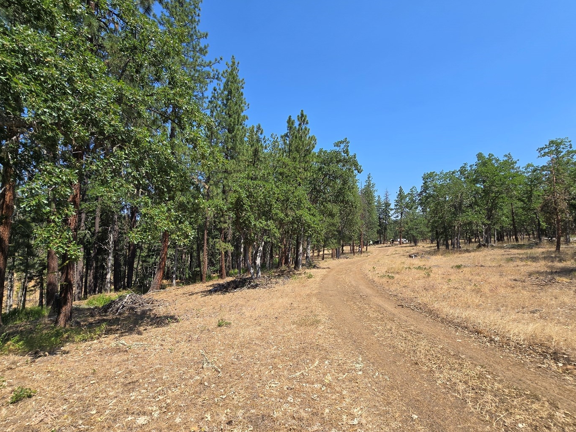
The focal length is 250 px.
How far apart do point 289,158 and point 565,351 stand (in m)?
22.8

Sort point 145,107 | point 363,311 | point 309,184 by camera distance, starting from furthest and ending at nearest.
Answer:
1. point 309,184
2. point 363,311
3. point 145,107

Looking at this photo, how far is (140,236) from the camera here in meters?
8.19

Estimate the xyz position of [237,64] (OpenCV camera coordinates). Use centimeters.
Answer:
(-456, -1360, 2311)

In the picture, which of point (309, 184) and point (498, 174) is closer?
point (309, 184)

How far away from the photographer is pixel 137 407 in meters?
4.41

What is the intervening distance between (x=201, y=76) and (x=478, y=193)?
46619mm

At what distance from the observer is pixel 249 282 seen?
19.0 metres

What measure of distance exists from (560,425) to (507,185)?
158 ft

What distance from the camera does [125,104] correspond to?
8.19m

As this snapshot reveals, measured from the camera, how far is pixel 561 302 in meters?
9.94

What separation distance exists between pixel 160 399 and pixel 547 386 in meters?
7.70

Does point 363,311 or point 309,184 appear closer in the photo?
point 363,311

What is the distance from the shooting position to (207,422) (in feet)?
13.2

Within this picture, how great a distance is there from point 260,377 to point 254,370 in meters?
0.40

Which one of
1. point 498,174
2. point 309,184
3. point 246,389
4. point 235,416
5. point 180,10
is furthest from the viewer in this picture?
point 498,174

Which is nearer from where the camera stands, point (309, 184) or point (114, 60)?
point (114, 60)

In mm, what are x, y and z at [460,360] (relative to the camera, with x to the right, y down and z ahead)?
(4343, 3647, 6144)

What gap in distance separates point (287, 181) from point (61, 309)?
18.1m

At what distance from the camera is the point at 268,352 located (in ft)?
22.6

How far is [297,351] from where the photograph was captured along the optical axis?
273 inches

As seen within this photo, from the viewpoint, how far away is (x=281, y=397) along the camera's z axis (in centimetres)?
473

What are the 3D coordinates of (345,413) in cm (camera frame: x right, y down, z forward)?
(101, 348, 424)
